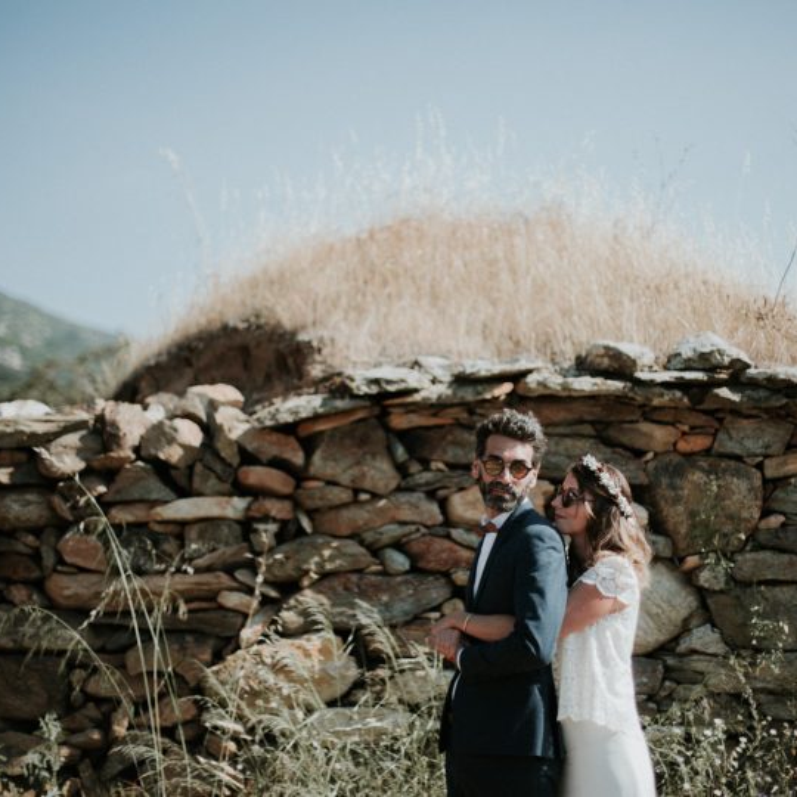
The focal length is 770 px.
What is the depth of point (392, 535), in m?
4.320
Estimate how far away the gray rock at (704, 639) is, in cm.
433.2
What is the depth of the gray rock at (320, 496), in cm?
433.2
